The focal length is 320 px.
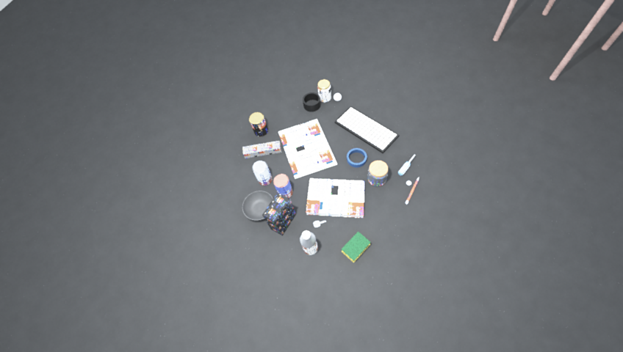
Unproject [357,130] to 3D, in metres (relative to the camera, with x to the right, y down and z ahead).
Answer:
(0.227, -0.227, 1.579)

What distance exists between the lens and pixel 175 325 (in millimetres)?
1222

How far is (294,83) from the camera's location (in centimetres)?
180.1

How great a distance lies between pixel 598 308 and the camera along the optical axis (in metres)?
1.11

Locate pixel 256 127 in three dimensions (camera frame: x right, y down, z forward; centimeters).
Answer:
(-27.2, -23.9, 156.4)

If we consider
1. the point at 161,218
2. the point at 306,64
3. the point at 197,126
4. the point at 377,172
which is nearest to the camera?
the point at 377,172

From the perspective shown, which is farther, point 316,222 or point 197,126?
point 197,126

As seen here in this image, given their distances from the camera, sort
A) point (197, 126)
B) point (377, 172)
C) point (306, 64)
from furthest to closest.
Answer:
point (306, 64) > point (197, 126) > point (377, 172)

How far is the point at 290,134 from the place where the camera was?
1623mm

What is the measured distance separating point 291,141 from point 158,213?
0.71 metres

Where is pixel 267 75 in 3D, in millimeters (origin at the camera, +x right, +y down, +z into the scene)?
(-258, -582, 1852)

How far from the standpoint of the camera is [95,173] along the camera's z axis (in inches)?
63.80

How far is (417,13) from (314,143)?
1.15 meters

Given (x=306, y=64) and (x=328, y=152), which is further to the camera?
(x=306, y=64)

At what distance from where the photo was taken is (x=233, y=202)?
4.799 ft

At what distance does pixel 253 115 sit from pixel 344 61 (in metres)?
0.66

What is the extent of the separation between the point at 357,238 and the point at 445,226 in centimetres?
36.8

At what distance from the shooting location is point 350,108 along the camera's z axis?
1647 mm

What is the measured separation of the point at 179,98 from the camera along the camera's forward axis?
1.83 metres

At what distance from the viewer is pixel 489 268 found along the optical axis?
1.22m

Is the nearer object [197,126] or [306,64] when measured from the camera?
[197,126]

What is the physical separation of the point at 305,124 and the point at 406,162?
0.54m

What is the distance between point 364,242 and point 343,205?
0.608ft
